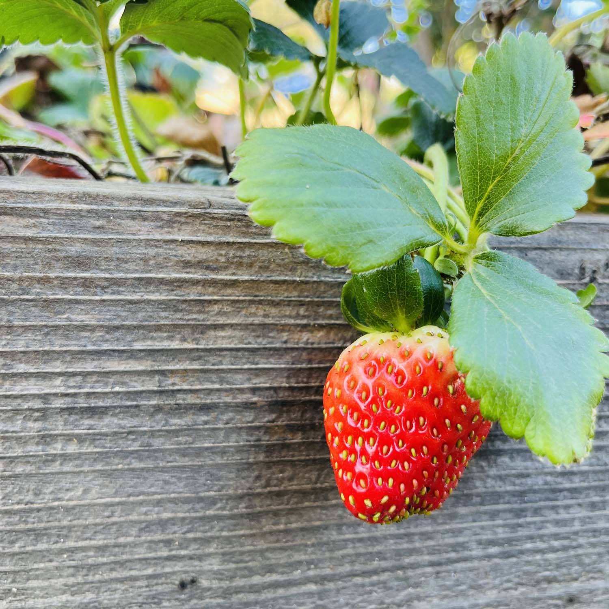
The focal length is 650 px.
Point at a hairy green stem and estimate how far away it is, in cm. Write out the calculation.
Location: (116, 96)
Edges: (97, 7), (141, 181)
Apparent size = √((141 − 97)² + (181 − 7)²) = 179 px
Physical size ≈ 4.8 cm
Depth = focal length × physical size / apparent size = 650 × 4.8 / 179 = 17.4 cm
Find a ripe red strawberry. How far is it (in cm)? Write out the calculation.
Location: (398, 424)
Edges: (393, 521), (405, 337)
Apparent size = √((405 − 393)² + (521 − 337)²) = 184 px
Physical size ≈ 3.8 cm
Depth = focal length × physical size / apparent size = 650 × 3.8 / 184 = 13.4 cm
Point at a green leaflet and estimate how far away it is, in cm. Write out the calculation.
Location: (337, 196)
Edges: (238, 154), (443, 234)
Apparent size = √((443 − 238)² + (234 − 154)²) = 220 px
Physical size ≈ 4.0 cm
Depth = focal length × physical size / apparent size = 650 × 4.0 / 220 = 11.8 cm
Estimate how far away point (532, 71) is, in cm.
13.0
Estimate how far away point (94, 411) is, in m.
0.152
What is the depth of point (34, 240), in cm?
14.4
